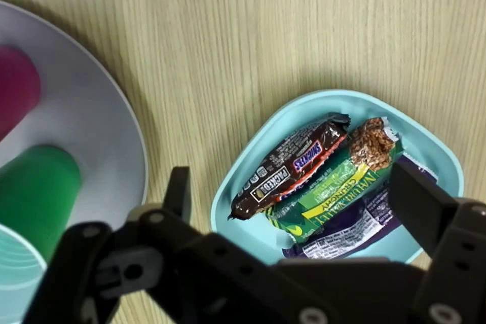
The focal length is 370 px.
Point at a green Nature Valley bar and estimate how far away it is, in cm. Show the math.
Position in the image: (334, 189)
Edges: (285, 231), (395, 130)
Apparent size = sqrt((395 - 285)^2 + (231 - 130)^2) = 149 px
Physical size: about 12.3 cm
Depth = focal length * physical size / apparent size = 370 * 12.3 / 149 = 30.5 cm
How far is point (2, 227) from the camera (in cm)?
20.7
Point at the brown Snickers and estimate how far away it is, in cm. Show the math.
Position in the image: (291, 167)
Edges: (232, 217), (345, 115)
Apparent size = sqrt((345 - 232)^2 + (217 - 115)^2) = 152 px
Physical size: about 12.5 cm
Depth = focal length * physical size / apparent size = 370 * 12.5 / 152 = 30.4 cm
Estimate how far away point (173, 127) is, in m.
0.312
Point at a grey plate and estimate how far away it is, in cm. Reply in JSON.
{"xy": [105, 126], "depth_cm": 30.5}
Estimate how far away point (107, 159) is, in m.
0.319
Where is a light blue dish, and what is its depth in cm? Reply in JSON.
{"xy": [232, 182], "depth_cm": 32.3}
